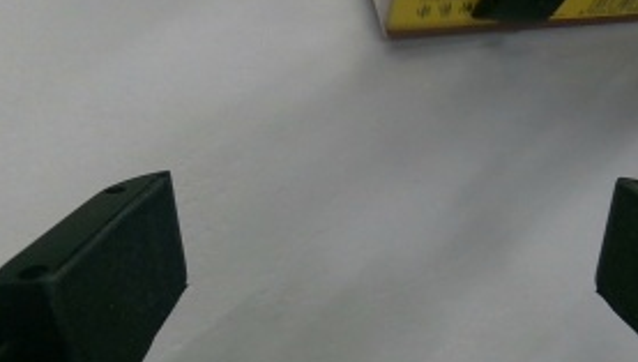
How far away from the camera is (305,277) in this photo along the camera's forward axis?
130 millimetres

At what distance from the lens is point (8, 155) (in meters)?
0.150

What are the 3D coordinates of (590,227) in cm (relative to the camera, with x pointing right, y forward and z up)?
(7.8, 13.7, -1.3)

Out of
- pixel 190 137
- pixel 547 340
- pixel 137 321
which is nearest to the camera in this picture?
pixel 137 321

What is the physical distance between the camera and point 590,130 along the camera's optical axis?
155 millimetres

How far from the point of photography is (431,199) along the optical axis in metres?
0.141

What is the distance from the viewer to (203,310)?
0.126 metres

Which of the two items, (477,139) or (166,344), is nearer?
(166,344)

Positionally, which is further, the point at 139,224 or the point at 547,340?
the point at 547,340

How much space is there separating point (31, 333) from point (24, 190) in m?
0.092

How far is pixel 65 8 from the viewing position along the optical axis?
181 mm

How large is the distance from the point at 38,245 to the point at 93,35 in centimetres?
12.2

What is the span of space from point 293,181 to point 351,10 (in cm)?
7.3

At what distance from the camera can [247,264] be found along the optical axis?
0.132 metres

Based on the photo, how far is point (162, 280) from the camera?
9.0 centimetres

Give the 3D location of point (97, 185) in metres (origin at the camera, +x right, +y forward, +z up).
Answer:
(-0.062, 0.144, -0.002)

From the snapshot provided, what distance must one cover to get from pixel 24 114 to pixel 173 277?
0.096 metres

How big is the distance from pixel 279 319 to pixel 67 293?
0.215 ft

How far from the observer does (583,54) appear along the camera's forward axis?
17.0 centimetres

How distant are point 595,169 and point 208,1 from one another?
14.1 centimetres

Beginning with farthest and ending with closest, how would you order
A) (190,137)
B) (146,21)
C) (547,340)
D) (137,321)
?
1. (146,21)
2. (190,137)
3. (547,340)
4. (137,321)

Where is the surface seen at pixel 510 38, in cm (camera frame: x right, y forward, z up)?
(6.8, 17.4, 5.0)

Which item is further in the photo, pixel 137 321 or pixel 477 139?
pixel 477 139
